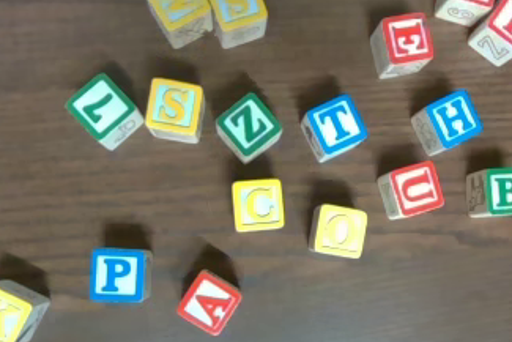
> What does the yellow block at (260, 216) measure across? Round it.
3 cm.
